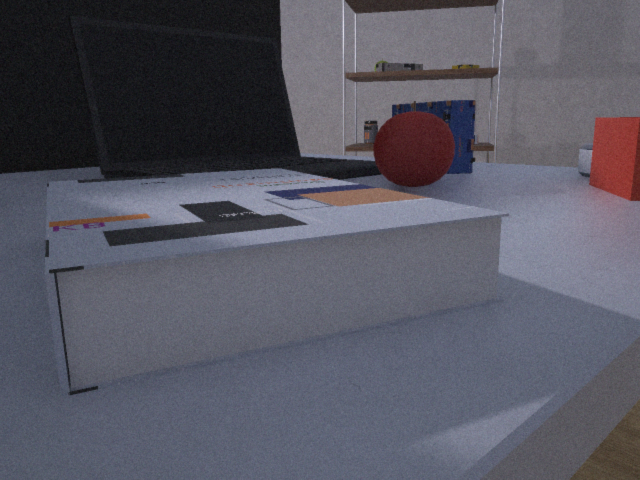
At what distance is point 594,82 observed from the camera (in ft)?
11.76

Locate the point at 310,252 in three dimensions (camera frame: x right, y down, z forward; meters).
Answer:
(-0.003, 0.004, 0.161)

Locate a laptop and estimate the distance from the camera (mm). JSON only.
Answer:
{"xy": [190, 102], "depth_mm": 702}

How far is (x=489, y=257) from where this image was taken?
0.20 metres

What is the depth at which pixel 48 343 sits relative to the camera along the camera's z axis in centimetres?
16.8

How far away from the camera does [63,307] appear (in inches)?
5.24

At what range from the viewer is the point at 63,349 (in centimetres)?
13.3

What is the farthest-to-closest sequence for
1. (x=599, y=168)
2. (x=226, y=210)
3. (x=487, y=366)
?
(x=599, y=168)
(x=226, y=210)
(x=487, y=366)

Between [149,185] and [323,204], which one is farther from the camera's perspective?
[149,185]

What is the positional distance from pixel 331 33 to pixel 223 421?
406.2 cm

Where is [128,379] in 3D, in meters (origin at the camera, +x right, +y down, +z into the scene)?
(-0.051, 0.037, 0.142)

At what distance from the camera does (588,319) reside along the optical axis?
0.593 feet

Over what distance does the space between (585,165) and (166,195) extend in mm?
497

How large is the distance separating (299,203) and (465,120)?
46.5cm

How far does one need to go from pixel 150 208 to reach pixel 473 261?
0.13 metres

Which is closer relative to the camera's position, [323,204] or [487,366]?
[487,366]

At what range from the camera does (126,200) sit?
0.24 m

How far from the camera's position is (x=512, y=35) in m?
3.63
